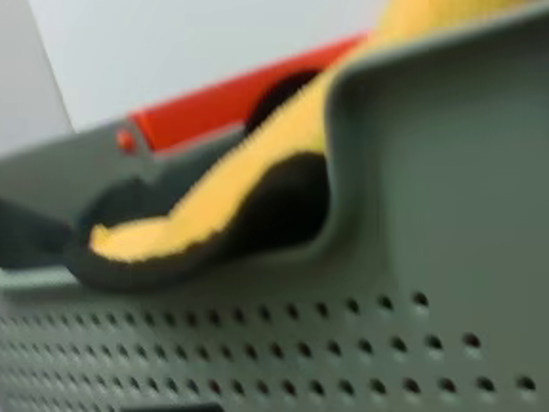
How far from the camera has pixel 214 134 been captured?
1.926 feet

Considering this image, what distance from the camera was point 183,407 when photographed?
326 millimetres

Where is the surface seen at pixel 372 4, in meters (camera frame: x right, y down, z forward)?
(0.049, -0.100, 0.578)

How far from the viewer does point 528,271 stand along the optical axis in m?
0.220

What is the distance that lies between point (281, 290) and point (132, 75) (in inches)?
20.52

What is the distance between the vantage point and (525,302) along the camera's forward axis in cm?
22.4

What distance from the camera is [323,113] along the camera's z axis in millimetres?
232

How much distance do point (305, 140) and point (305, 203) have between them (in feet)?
0.049

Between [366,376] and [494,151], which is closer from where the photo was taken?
[494,151]

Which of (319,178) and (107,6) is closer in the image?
(319,178)

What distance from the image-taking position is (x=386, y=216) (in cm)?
24.0

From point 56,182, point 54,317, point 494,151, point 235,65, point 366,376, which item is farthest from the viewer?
point 235,65

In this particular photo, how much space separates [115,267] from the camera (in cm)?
30.2

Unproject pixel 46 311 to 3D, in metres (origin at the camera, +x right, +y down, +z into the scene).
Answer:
(-0.072, 0.034, 0.370)

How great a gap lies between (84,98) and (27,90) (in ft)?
0.135

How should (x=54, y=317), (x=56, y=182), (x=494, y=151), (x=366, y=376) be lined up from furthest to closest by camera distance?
(x=56, y=182), (x=54, y=317), (x=366, y=376), (x=494, y=151)

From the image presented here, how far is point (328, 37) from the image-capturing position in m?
0.610

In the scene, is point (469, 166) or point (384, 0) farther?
point (384, 0)

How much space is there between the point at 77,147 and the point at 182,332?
229mm

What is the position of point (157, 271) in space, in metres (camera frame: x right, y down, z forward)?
(-0.029, 0.016, 0.287)

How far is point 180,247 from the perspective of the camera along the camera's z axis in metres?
0.283

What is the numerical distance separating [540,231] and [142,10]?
554mm

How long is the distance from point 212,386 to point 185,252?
50 mm
